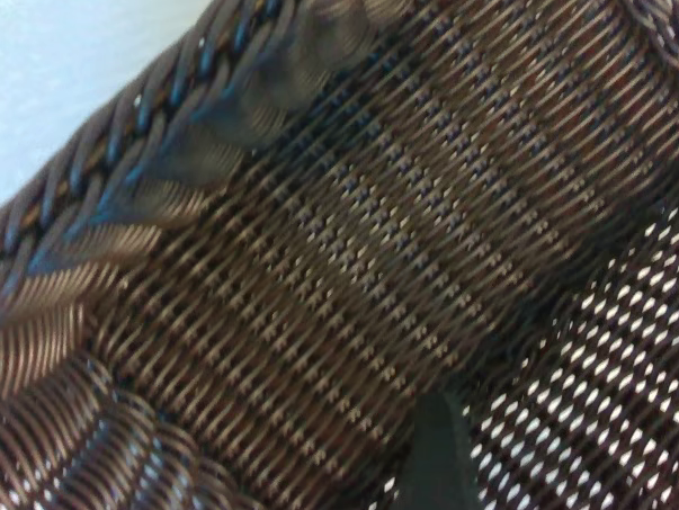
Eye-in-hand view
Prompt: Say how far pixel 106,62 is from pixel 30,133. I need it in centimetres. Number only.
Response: 3.9

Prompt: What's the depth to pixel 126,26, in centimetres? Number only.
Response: 21.7

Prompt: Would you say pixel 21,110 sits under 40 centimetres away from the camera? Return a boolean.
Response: True

